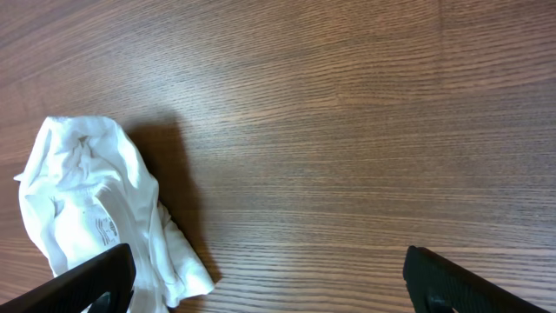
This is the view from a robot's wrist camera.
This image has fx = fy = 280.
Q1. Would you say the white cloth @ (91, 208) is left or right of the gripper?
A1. left

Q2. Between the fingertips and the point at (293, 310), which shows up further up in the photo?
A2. the fingertips

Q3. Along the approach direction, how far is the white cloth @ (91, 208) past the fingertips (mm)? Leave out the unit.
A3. 136

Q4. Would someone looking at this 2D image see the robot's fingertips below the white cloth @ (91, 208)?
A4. yes

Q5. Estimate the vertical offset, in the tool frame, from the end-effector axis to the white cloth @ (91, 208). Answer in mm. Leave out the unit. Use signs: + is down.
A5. 76

